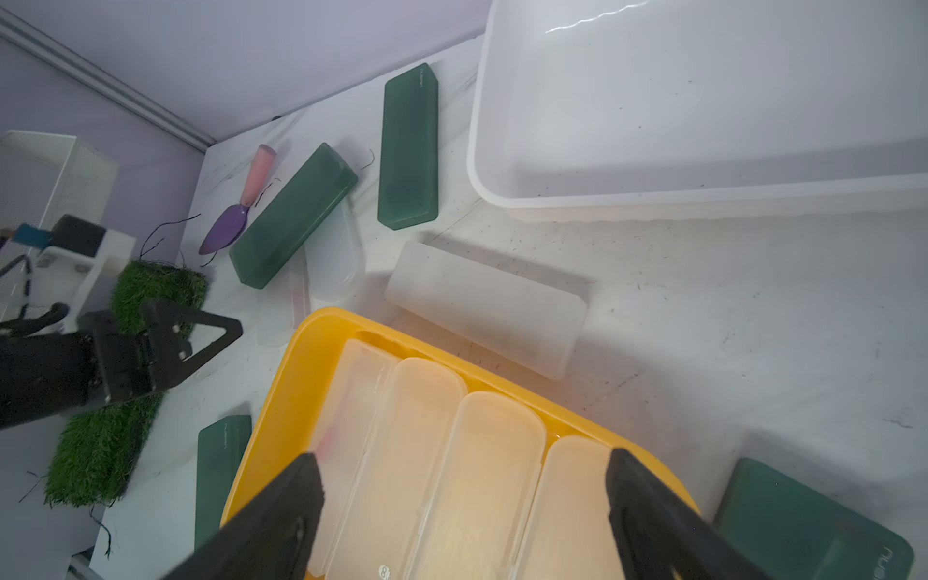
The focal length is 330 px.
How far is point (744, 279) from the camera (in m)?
0.240
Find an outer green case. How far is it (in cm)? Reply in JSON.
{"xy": [814, 521], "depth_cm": 18.1}
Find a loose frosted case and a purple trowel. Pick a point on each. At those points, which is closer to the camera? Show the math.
Loose frosted case: at (486, 306), depth ≈ 29.5 cm
Purple trowel: at (228, 226), depth ≈ 55.8 cm
Depths: 29.5 < 55.8
Closer: loose frosted case
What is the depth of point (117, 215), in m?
0.583
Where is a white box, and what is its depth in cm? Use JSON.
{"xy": [652, 125], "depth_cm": 29.3}
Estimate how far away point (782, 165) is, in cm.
24.5
